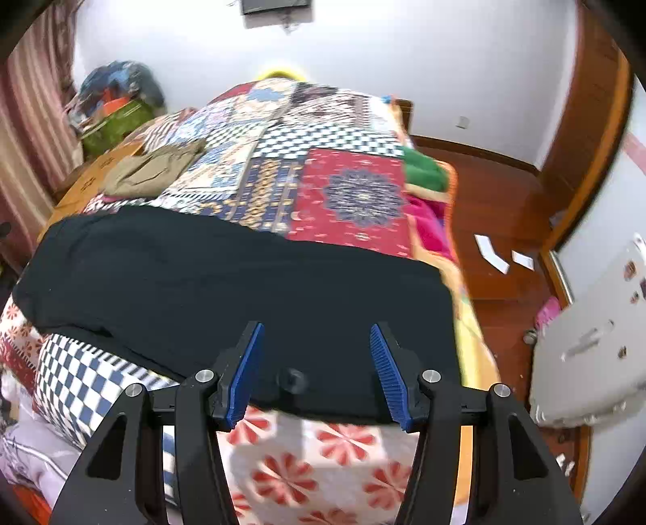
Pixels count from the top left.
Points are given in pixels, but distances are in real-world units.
measured distance the spot at pixel (526,330) to the spot at pixel (282,206):
102.4 cm
depth reading for the black pants at (242,291):
20.7 cm
patchwork bedspread pixel:
(351,194)
depth reading for the spot at pixel (390,240):
30.5 cm
